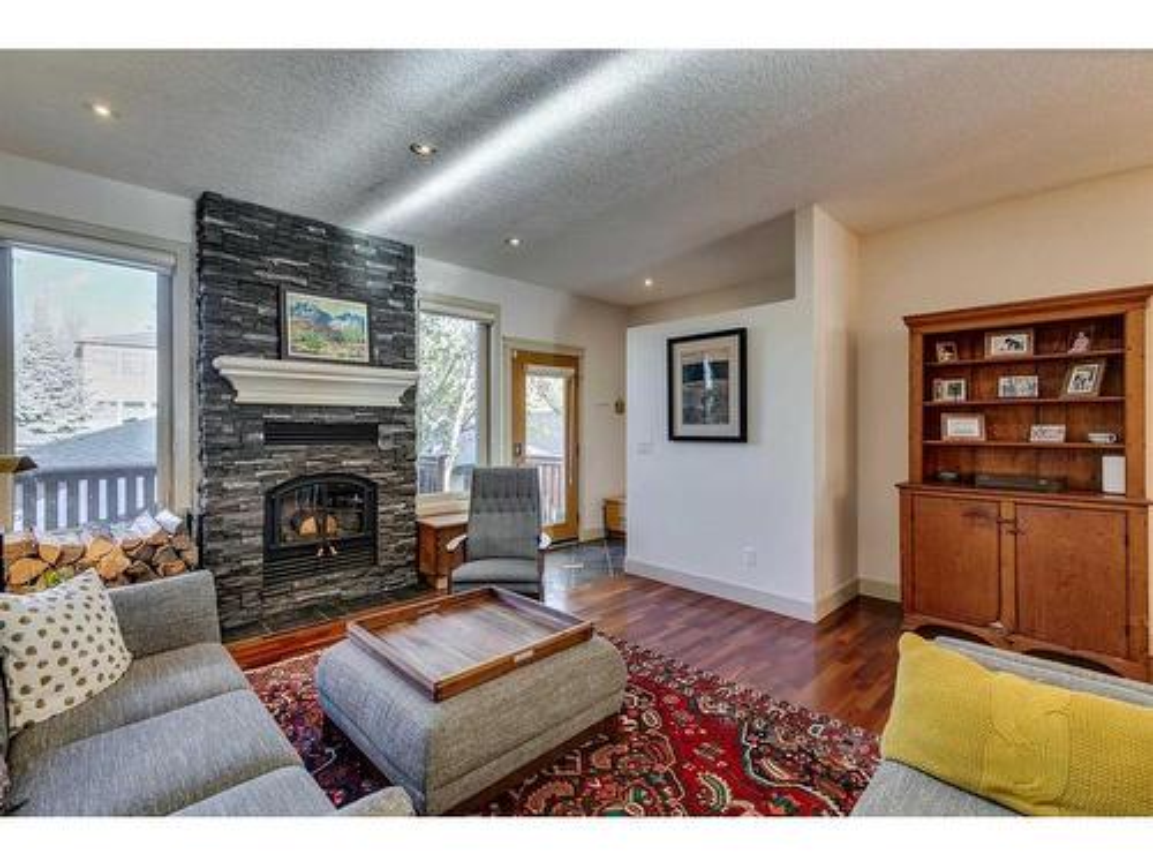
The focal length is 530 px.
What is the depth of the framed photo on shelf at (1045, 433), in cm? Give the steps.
Edge pixels: (1028, 434), (1066, 434)
Actual size ≈ 22.5 cm
Size in pixels = 1066 - 1028 = 38 px
Depth = focal length * actual size / size in pixels = 530 * 22.5 / 38 = 313.8 cm
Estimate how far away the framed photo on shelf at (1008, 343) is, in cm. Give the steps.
Edge pixels: (984, 344), (1034, 342)
Actual size ≈ 30.2 cm
Size in pixels = sqrt((1034 - 984)^2 + (344 - 342)^2) = 50 px
Depth = focal length * actual size / size in pixels = 530 * 30.2 / 50 = 320.1 cm
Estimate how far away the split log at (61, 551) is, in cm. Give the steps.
Edge pixels: (37, 547), (84, 547)
Actual size ≈ 25.2 cm
Size in pixels = 84 - 37 = 47 px
Depth = focal length * actual size / size in pixels = 530 * 25.2 / 47 = 284.2 cm
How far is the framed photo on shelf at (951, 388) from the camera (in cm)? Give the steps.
Edge pixels: (932, 390), (967, 390)
Actual size ≈ 22.9 cm
Size in pixels = 967 - 932 = 35 px
Depth = focal length * actual size / size in pixels = 530 * 22.9 / 35 = 346.8 cm
